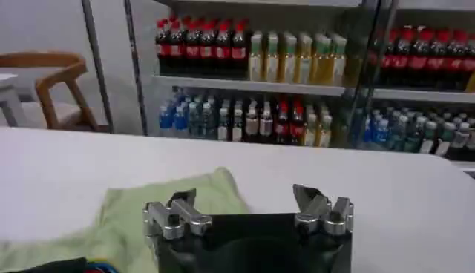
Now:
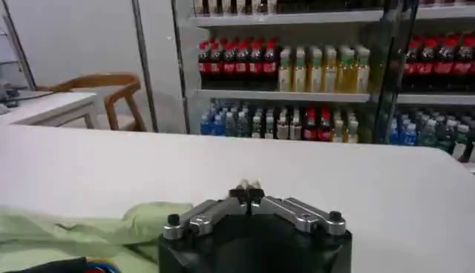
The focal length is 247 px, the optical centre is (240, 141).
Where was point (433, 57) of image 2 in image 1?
[408, 51]
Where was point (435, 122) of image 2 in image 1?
[406, 118]
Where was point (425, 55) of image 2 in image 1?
[401, 48]
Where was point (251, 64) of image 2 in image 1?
[218, 49]
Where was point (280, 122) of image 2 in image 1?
[250, 115]
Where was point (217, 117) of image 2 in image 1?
[179, 108]
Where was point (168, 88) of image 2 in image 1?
[121, 73]
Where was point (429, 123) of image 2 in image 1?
[400, 119]
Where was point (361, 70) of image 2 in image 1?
[336, 60]
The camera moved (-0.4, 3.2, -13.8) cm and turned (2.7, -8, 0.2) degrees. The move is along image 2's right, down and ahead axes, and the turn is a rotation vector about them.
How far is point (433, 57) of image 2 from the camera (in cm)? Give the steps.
Match in image 1: (408, 51)
Lens distortion: small
With the camera's turn undone = (408, 51) rotated by (-2.7, 8, -0.2) degrees = (460, 54)
Parallax in x = 460 - 433 = 27 px
Pixels from centre = 460 - 240 = 220 px
Depth = (focal length · move right - pixels from centre · move ahead) / parallax = (247 · (-0.4) - 220 · (-13.8)) / 27 = (-98.8 - (-3036)) / 27 = 2937.2 / 27 = 108.8 cm
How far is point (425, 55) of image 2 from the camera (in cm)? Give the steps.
Match in image 1: (401, 48)
Lens distortion: small
With the camera's turn undone = (401, 48) rotated by (-2.7, 8, -0.2) degrees = (451, 51)
Parallax in x = 451 - 425 = 26 px
Pixels from centre = 451 - 240 = 211 px
Depth = (focal length · move right - pixels from centre · move ahead) / parallax = (247 · (-0.4) - 211 · (-13.8)) / 26 = (-98.8 - (-2911.8)) / 26 = 2813 / 26 = 108.2 cm
